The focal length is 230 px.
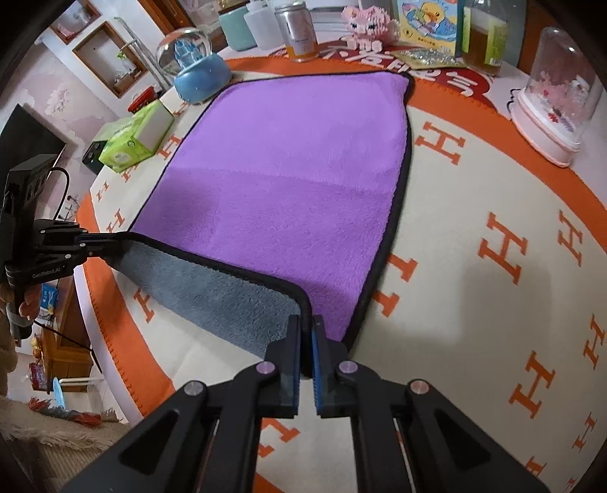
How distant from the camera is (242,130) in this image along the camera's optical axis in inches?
9.39

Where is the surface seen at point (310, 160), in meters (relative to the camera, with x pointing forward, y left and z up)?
(0.197, -0.006, 0.091)

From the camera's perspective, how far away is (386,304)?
0.151 meters

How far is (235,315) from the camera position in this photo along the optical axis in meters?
0.152

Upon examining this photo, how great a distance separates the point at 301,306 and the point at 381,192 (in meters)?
0.109

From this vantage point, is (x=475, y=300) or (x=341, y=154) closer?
(x=475, y=300)

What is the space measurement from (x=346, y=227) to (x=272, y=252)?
0.060 meters

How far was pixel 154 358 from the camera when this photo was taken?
0.187 meters

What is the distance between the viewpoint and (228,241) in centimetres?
19.5

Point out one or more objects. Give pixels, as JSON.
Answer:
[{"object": "pink toy", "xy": [368, 19]}]

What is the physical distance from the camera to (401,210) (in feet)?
0.547

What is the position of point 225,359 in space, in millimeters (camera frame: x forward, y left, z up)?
(169, 63, -80)

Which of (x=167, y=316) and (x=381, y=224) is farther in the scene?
(x=167, y=316)

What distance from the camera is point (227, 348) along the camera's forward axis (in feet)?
0.562

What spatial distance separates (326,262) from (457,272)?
0.099 meters

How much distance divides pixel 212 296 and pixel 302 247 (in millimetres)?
79

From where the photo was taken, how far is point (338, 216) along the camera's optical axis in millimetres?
175

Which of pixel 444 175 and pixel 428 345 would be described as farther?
pixel 444 175
